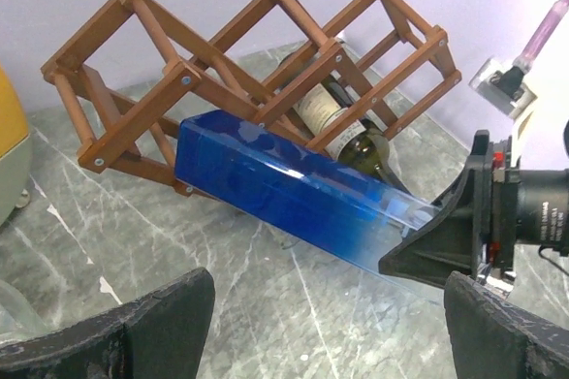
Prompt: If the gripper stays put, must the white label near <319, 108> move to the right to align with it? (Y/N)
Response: Y

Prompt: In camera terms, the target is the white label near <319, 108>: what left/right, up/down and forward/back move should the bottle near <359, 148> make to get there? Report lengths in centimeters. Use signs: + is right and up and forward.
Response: [-5.2, 5.4, 0.2]

